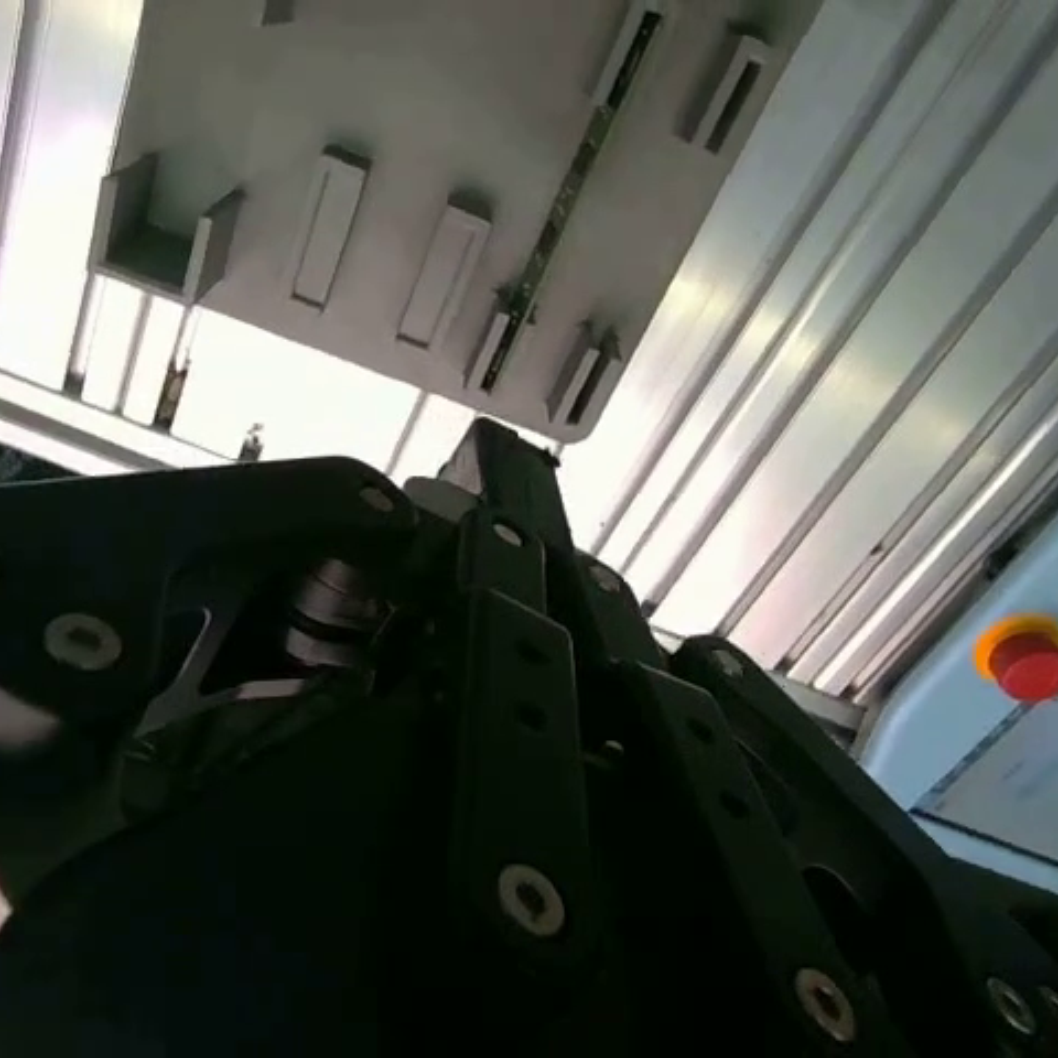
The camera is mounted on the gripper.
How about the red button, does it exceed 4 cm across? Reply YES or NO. NO
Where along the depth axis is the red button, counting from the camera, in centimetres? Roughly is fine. 36
